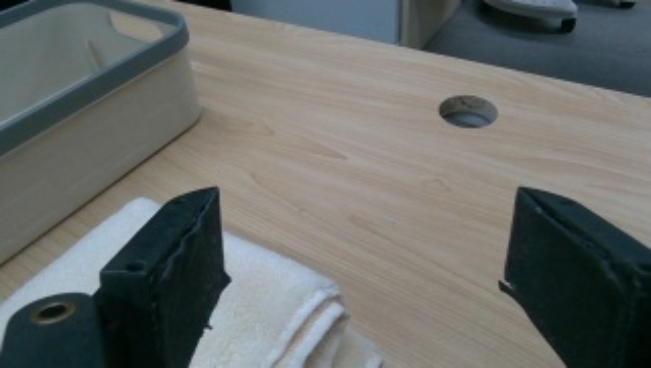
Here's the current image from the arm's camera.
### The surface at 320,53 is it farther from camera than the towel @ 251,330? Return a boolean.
True

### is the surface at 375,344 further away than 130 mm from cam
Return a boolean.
True

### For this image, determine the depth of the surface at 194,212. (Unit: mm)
86

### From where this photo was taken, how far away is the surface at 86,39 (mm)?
450

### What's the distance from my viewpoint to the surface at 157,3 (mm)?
633

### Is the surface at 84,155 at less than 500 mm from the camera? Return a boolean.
True

